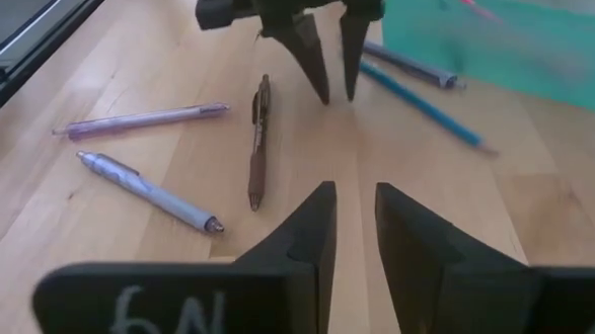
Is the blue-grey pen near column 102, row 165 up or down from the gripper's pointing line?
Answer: It's down in the gripper's frame.
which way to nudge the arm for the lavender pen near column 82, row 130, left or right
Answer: The lavender pen near column 82, row 130? left.
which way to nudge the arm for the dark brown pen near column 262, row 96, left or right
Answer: The dark brown pen near column 262, row 96? left.
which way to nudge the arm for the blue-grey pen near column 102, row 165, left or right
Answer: The blue-grey pen near column 102, row 165? left.
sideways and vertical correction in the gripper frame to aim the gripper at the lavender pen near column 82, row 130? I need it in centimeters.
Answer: It's 21.2 cm to the left and 2.4 cm down in the gripper's frame.
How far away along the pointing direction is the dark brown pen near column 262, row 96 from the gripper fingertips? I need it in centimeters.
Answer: 19.1 cm or so.
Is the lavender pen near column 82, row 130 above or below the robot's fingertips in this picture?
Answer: The lavender pen near column 82, row 130 appears above the robot's fingertips in the picture.
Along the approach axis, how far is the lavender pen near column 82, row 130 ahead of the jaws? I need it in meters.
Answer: Still 0.164 m.
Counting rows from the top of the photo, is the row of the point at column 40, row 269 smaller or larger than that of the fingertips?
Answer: The row number is larger for the point at column 40, row 269.
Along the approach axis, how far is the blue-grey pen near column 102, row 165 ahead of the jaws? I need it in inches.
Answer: It's 4.9 in.
